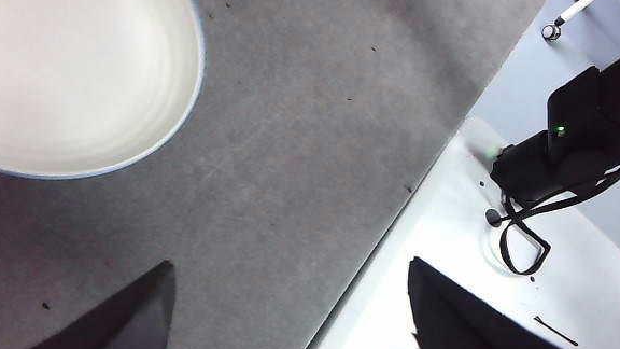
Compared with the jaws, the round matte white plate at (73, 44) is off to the left.
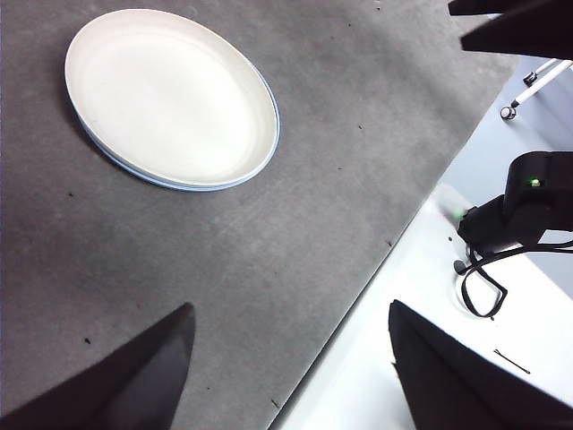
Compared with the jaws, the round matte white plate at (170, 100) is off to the left.
